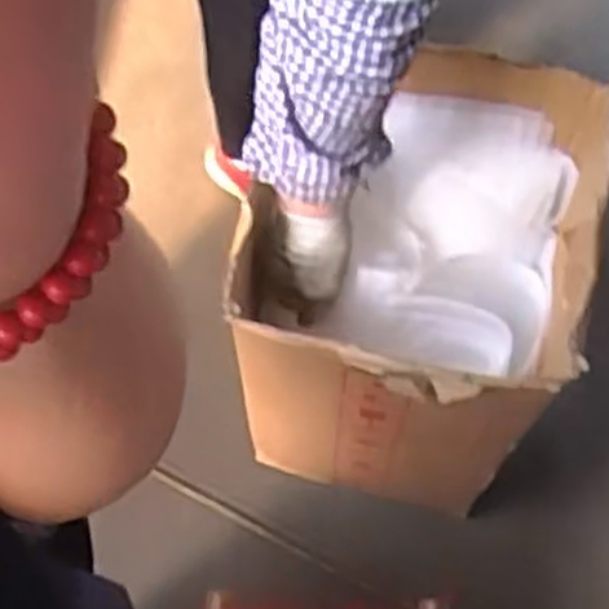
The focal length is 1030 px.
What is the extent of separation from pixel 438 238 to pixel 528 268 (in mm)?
106

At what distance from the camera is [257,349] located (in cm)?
90.6

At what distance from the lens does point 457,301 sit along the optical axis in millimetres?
1001

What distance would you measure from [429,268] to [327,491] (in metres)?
0.39

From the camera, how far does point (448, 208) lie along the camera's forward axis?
106.8 centimetres

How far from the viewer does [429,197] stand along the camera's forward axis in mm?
1065

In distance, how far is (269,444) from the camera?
4.088 feet

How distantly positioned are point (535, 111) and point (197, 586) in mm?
699

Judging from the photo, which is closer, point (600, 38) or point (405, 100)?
point (405, 100)

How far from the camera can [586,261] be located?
2.741ft

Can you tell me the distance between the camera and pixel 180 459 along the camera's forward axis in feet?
4.29

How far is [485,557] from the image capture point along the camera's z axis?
4.016ft

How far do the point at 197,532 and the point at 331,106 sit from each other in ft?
2.30

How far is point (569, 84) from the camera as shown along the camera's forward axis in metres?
0.96

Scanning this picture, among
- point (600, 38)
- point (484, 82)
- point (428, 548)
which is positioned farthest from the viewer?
point (600, 38)

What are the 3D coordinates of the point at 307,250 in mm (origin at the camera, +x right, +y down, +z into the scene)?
(2, -49, 944)

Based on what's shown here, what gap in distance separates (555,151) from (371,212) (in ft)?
0.60

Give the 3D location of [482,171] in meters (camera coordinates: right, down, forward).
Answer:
(0.174, -0.130, 1.036)

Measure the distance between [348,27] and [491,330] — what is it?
421 millimetres

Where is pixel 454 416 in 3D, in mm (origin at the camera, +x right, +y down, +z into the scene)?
(131, 99, 913)

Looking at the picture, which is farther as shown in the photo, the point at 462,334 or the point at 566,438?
the point at 566,438

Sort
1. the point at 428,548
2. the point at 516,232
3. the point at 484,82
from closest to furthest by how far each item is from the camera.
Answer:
the point at 484,82
the point at 516,232
the point at 428,548

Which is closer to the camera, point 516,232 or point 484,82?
point 484,82
